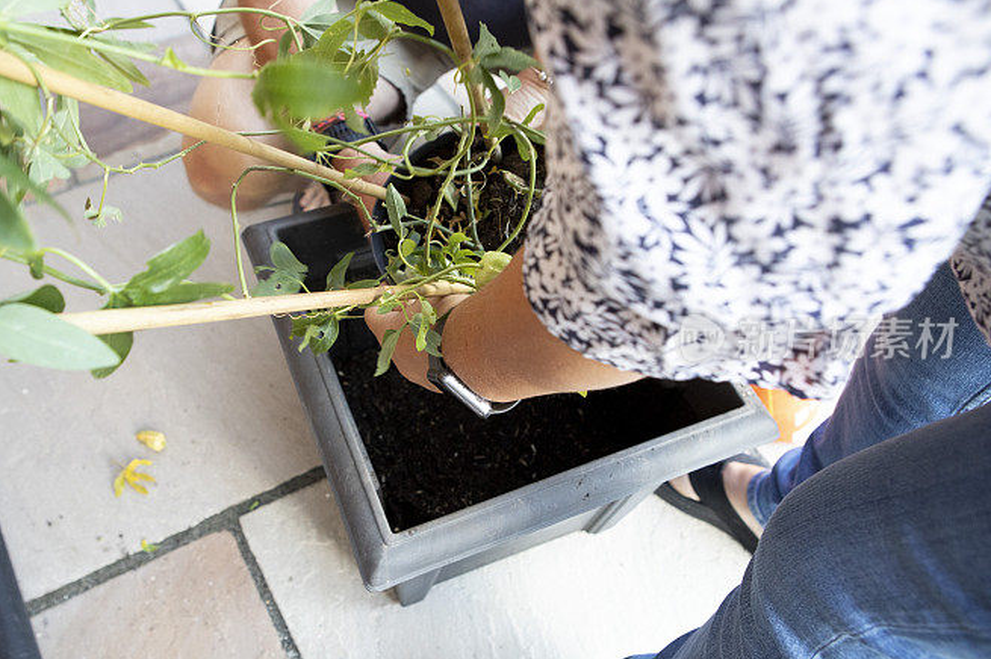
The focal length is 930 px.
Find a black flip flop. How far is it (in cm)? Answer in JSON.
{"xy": [714, 501], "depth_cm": 91.6}
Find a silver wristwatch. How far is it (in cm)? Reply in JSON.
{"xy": [459, 384], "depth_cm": 58.3}
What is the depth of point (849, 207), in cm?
35.8
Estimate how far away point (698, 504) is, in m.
0.927
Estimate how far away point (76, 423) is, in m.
0.929
